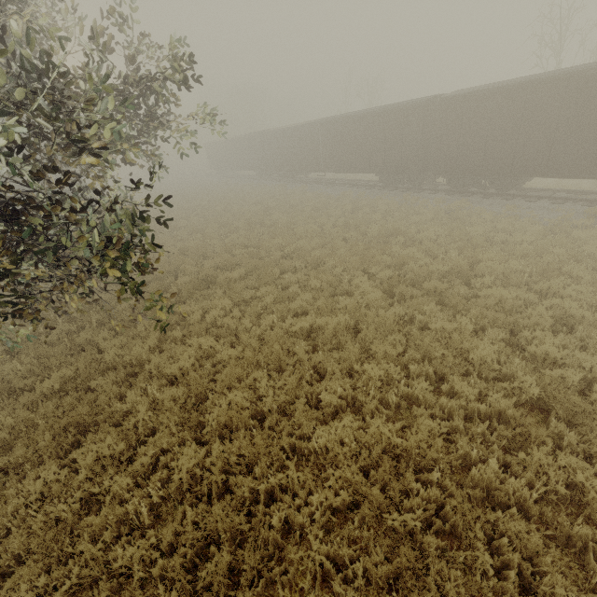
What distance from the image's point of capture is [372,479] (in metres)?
4.03

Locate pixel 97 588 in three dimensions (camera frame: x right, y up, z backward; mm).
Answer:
(-2506, -3610, -3721)

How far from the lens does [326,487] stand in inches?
161

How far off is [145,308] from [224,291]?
4.51 meters

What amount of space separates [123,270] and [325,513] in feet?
15.0

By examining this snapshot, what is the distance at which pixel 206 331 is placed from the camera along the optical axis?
846cm

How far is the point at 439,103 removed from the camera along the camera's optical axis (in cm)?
1519

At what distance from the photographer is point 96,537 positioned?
3.98 m

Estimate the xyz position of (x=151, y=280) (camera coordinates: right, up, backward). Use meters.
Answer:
(-5.89, 0.73, -11.96)

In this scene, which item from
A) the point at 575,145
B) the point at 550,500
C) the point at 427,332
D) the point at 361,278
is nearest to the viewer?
the point at 550,500

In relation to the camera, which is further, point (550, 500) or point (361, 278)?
point (361, 278)

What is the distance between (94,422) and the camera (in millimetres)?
5824

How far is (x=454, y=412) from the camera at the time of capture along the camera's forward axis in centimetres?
501

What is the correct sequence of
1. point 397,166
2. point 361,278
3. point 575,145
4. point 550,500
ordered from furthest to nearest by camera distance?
point 397,166 → point 575,145 → point 361,278 → point 550,500

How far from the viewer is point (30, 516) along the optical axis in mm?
4410

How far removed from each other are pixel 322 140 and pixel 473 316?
20.8 metres

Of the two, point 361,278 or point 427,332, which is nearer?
point 427,332

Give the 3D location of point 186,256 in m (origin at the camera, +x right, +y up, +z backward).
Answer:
(-5.32, 2.01, -14.12)

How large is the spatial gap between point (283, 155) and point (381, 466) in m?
29.3

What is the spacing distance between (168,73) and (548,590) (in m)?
9.80

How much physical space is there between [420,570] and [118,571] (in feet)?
12.1

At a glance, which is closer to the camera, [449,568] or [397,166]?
[449,568]

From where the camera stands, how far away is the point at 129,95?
22.7 feet
